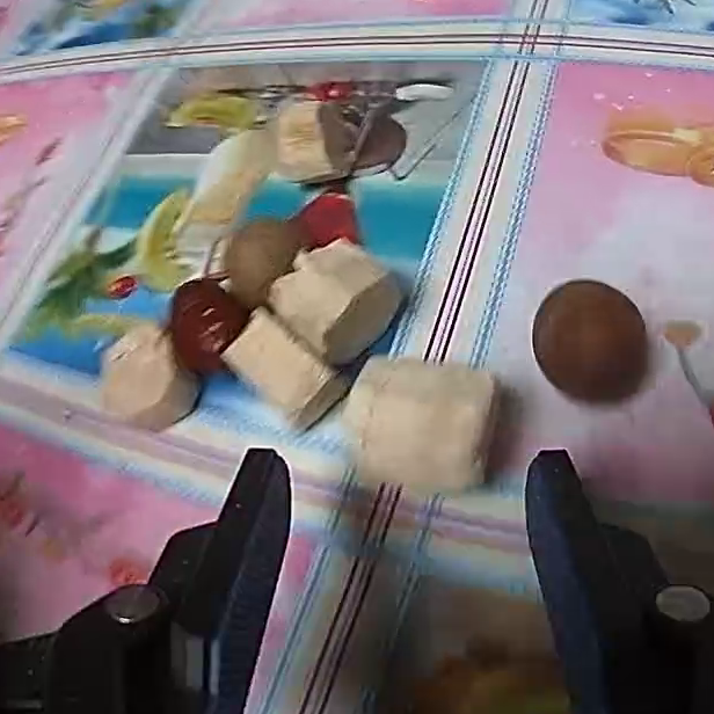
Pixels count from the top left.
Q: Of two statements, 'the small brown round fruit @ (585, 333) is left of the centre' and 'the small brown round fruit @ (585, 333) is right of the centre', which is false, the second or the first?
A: The first.
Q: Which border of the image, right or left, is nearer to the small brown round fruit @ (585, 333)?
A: Right.
